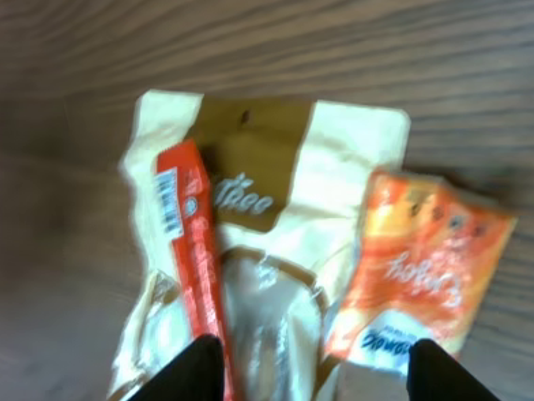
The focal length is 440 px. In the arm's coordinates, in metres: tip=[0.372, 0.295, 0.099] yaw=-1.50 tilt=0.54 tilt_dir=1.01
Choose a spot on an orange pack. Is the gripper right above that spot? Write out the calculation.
Orange pack: at (435, 231)
Going straight down, the gripper lands at: (408, 273)
Error right in the picture ≈ 0.008 m
Error up in the picture ≈ 0.015 m
Picture right, in the arm's axes = (cos(yaw), sin(yaw)) = (cos(-1.50), sin(-1.50)) = (0.071, -0.997)
Picture up, in the arm's axes = (-sin(yaw), cos(yaw)) = (0.997, 0.071)
Move = error right · picture right + error up · picture up = 0.008 · (0.071, -0.997) + 0.015 · (0.997, 0.071) = (0.016, -0.007) m
Goal = tip + move = (0.372, 0.295) + (0.016, -0.007) = (0.388, 0.288) m
Distance to move = √(0.016² + (-0.007)²) = 0.017 m
Lined up (within 0.02 m)? 0.017 < 0.02, so yes
